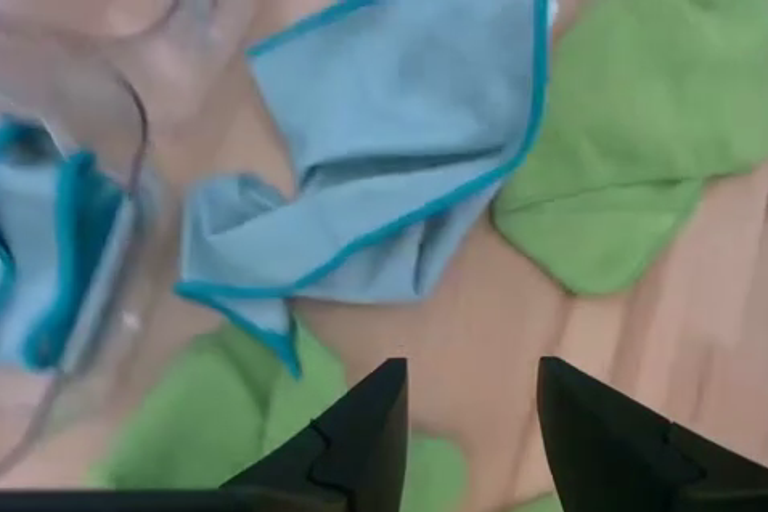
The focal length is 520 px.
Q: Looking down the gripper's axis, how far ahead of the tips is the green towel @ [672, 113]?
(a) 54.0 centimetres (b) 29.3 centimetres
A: (b)
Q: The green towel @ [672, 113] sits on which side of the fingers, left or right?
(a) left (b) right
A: (b)
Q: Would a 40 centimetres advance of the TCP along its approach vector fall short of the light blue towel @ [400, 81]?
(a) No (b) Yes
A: (a)
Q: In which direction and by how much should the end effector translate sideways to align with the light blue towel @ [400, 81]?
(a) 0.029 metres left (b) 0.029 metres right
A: (a)
